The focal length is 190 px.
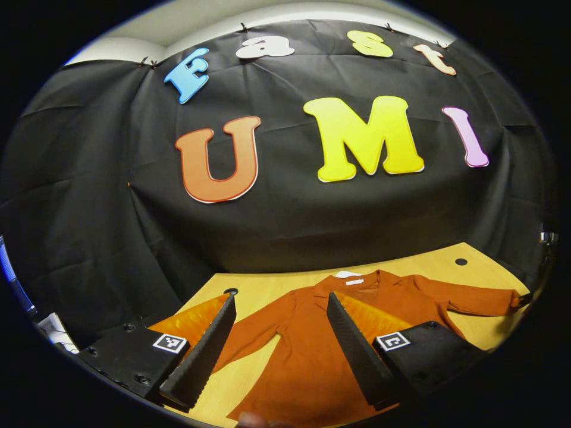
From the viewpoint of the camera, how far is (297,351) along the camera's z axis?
28.5 cm

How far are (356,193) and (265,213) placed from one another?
0.885 ft

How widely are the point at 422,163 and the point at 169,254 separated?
3.140 feet

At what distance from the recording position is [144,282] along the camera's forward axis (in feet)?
1.811

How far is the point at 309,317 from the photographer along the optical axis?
1.269 feet

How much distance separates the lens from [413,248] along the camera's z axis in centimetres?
54.4

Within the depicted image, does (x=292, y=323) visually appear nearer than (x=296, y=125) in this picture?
Yes

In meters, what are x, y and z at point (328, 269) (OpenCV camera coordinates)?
(0.148, 0.216, 0.615)

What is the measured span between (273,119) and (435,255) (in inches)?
30.01

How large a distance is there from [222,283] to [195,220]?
10.69 inches

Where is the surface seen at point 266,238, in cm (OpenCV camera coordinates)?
(-5.9, 8.4, 57.6)

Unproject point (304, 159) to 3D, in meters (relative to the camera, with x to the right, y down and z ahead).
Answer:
(0.052, -0.175, 0.510)

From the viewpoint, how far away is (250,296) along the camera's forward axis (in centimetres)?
52.7

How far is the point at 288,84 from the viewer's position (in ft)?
1.542

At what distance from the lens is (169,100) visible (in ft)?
1.734

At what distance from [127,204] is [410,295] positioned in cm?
100.2

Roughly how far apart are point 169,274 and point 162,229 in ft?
0.724

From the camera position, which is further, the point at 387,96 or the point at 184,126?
the point at 184,126

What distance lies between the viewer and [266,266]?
24.81 inches

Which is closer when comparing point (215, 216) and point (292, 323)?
point (292, 323)

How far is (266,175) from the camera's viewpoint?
53.3cm
